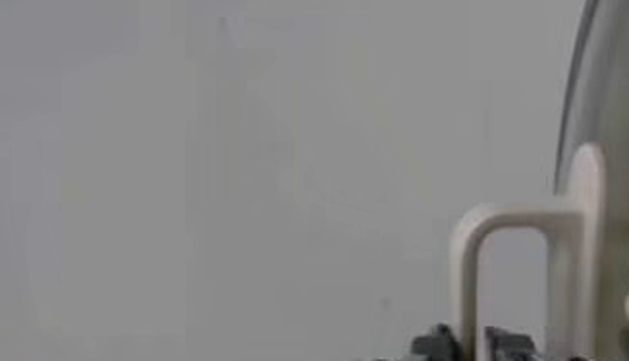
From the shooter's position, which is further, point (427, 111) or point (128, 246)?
point (128, 246)

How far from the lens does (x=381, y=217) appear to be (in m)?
0.532

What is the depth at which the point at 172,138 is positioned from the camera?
0.559 metres

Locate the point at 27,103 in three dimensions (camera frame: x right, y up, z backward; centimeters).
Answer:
(-23.2, 6.3, -58.0)

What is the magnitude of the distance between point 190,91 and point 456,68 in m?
0.221

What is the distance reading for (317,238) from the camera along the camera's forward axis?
542 mm

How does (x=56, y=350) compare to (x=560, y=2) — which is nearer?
(x=560, y=2)

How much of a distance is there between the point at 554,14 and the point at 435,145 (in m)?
0.147

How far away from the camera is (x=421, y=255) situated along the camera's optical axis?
52.8cm

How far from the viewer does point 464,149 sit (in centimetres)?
51.7

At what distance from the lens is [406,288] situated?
53.2 centimetres

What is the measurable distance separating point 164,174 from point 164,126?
40 mm

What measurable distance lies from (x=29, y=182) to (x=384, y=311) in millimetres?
317

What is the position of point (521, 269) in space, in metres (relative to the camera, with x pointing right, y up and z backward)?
(0.175, -0.075, -0.513)

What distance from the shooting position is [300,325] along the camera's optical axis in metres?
0.549

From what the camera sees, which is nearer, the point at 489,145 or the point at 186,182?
the point at 489,145

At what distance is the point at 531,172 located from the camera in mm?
508

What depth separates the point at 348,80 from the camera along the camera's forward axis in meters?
0.531

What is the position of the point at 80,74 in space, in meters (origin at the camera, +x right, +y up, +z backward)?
(-0.189, 0.087, -0.570)

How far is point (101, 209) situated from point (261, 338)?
17.2 centimetres

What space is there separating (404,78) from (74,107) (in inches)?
10.83
